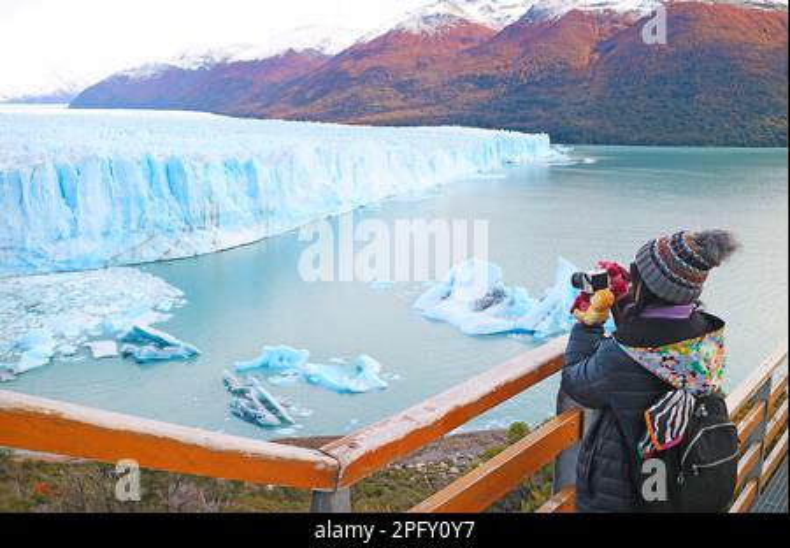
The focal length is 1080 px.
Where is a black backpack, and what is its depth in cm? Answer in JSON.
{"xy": [697, 464], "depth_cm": 334.9}
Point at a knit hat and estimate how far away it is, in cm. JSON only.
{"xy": [683, 262], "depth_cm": 323.3}
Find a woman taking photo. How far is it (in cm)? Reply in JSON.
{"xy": [650, 371], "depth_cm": 330.4}
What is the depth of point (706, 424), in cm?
335.0
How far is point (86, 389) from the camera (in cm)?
388.8
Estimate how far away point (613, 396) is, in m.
3.37
